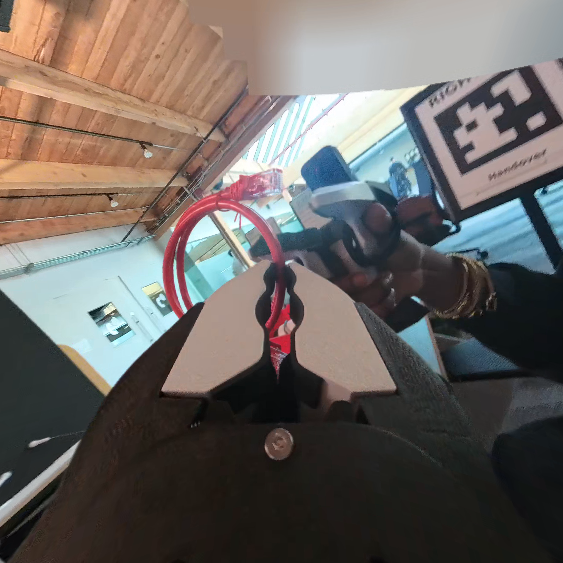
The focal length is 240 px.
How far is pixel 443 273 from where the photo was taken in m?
0.232

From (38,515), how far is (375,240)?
1.157 m

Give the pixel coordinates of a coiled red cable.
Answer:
[243, 188]

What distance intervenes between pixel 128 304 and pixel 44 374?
5049mm

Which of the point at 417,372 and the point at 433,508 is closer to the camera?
the point at 433,508

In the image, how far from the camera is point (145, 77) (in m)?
2.693

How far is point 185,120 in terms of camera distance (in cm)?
347.0

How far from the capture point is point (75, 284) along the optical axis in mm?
4253

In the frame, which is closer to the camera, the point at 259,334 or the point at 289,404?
the point at 259,334

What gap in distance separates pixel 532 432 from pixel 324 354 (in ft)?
1.052

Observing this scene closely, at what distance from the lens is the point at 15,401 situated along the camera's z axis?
451 mm

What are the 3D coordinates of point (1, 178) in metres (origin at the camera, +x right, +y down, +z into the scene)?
(-2.955, -1.092, 2.496)

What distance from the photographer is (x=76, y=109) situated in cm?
256.8

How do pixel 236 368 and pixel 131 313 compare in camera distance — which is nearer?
pixel 236 368

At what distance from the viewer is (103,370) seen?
13.234 feet

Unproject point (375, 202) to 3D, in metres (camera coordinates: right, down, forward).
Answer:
(0.064, -0.054, 0.162)

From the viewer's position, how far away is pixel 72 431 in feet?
1.535

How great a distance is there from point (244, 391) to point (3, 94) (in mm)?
3601
